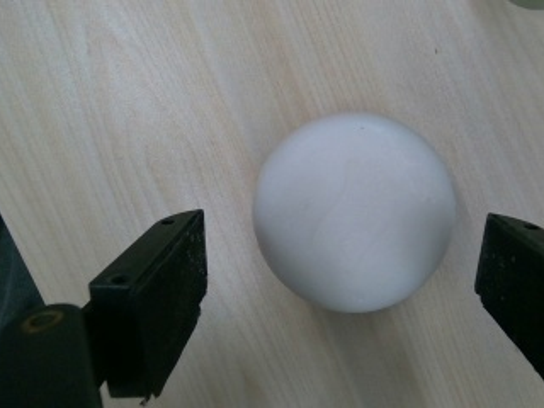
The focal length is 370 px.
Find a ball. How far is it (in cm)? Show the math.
Position in the image: (354, 209)
Endpoints: (283, 141), (424, 282)
Size in the image = √((424 − 283)² + (282 − 141)²) = 199 px
Actual size ≈ 6.4 cm
Distance = focal length × actual size / size in the image = 370 × 6.4 / 199 = 11.9 cm
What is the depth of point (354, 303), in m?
0.12
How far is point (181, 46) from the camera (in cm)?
14.5
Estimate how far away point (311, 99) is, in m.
0.15
